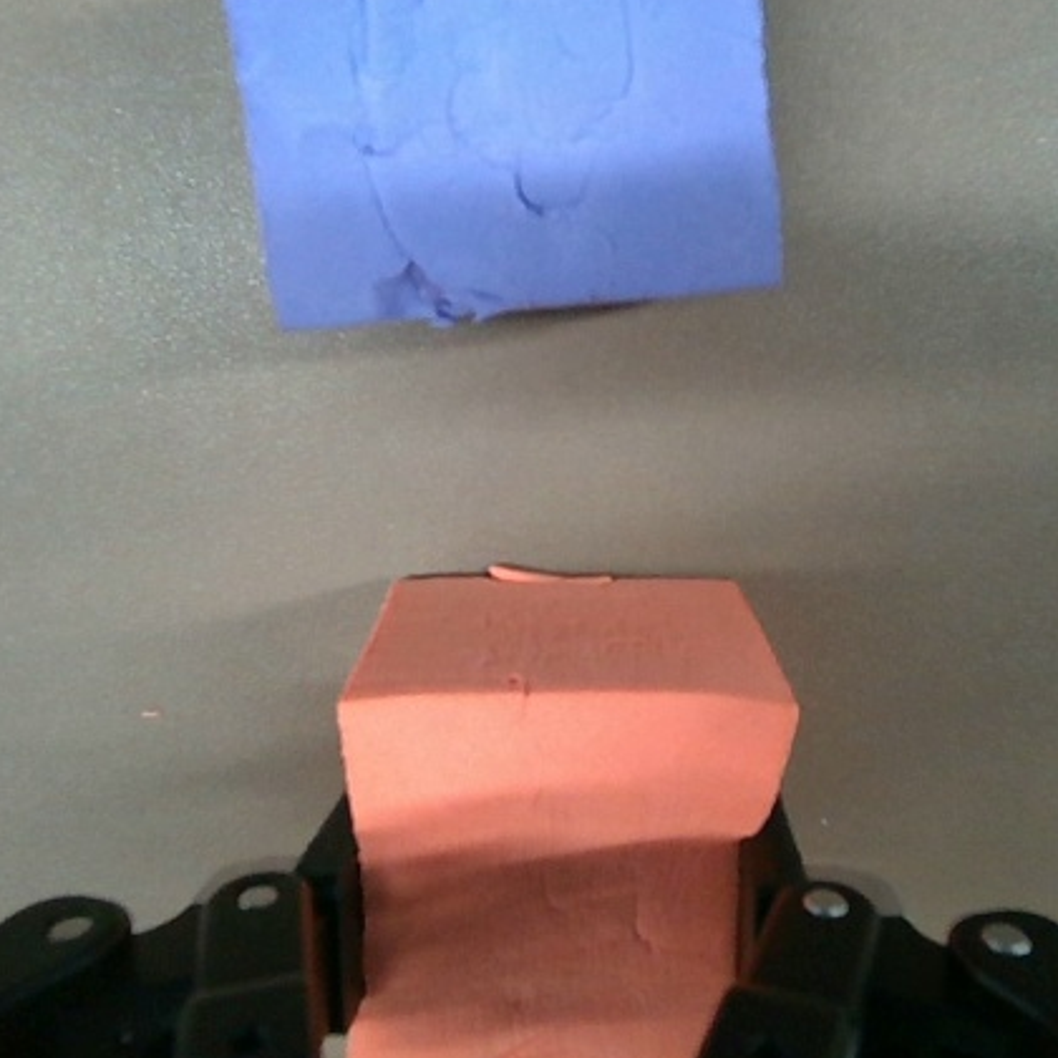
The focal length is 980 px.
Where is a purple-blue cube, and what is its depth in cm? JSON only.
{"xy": [500, 84], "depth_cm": 11.3}
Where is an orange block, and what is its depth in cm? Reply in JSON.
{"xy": [568, 736], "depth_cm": 12.9}
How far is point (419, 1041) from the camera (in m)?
0.139
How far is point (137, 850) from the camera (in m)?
0.191
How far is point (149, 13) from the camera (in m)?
0.162
